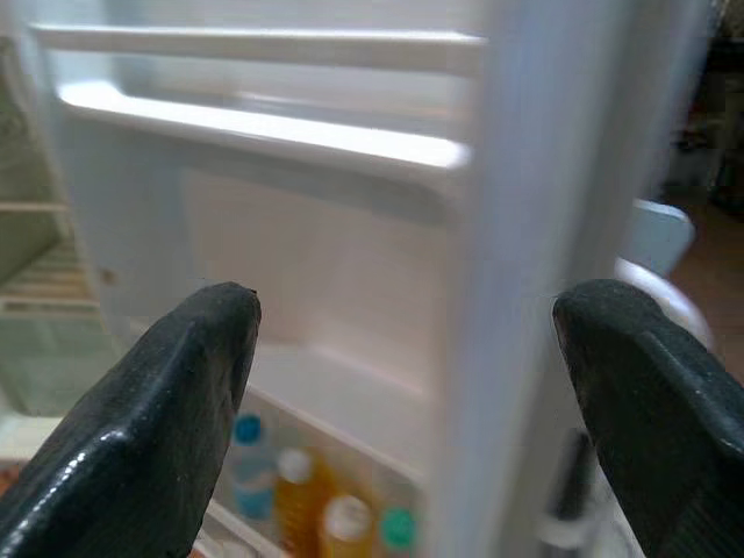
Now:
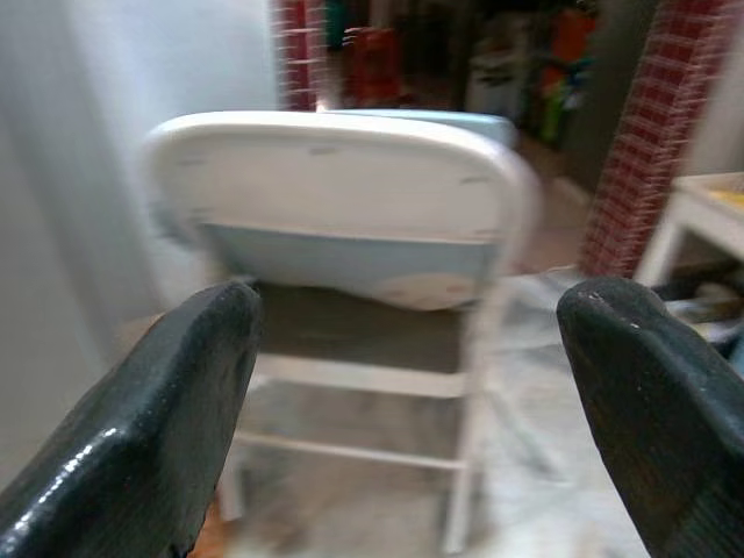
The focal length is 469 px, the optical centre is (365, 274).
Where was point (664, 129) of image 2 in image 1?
out of view
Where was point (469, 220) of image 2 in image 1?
hidden
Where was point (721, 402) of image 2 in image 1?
on the gripper
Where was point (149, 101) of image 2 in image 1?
hidden
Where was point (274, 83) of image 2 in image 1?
hidden
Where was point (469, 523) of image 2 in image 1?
out of view
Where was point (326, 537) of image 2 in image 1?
out of view
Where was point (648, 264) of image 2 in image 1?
out of view
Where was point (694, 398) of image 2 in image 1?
on the gripper
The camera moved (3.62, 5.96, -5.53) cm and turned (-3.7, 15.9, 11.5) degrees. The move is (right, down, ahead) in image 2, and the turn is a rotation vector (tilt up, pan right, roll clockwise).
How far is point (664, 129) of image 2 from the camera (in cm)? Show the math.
In image 1: out of view, so can't triangulate
Estimated depth ~ 113.5 cm
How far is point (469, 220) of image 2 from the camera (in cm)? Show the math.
In image 1: hidden, so can't triangulate
Estimated depth ~ 50.1 cm
